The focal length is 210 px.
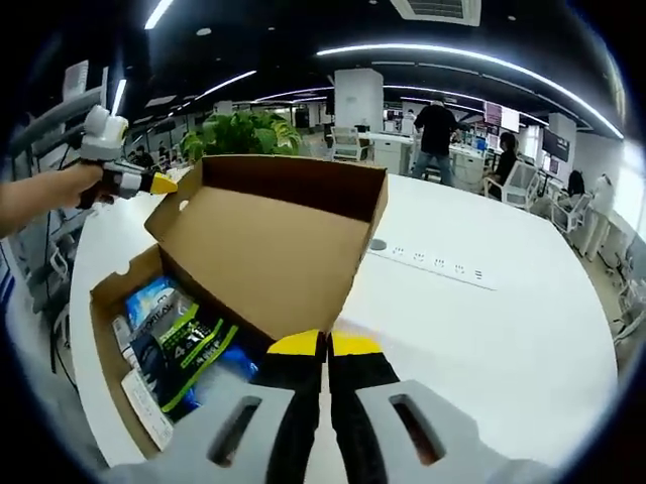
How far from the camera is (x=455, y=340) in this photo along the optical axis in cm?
21.3

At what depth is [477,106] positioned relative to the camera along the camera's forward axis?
352.9cm

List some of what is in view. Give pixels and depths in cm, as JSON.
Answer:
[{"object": "white table", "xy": [485, 333], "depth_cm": 21.1}, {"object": "raised lid", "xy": [268, 252], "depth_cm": 19.9}, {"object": "white power strip", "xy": [434, 264], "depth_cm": 34.8}]

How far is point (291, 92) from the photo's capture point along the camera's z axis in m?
4.947

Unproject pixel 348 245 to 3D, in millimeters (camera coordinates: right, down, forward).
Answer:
(21, 6, 179)

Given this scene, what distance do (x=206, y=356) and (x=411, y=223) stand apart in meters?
0.484

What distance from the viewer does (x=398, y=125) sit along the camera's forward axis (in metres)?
4.693

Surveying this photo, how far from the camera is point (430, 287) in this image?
0.985 feet

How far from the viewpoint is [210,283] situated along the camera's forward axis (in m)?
0.193

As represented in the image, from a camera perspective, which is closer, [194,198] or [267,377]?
[267,377]

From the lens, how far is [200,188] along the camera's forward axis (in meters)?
0.298

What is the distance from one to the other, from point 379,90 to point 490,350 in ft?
19.788

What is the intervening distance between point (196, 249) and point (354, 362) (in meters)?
0.228

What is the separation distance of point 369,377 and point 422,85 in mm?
6346

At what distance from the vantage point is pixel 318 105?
5075mm

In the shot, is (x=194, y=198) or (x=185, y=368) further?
(x=194, y=198)

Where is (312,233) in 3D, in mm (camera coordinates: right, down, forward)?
(-10, -5, 196)

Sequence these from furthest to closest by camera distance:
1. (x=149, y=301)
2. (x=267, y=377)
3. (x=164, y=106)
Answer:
(x=164, y=106) > (x=149, y=301) > (x=267, y=377)
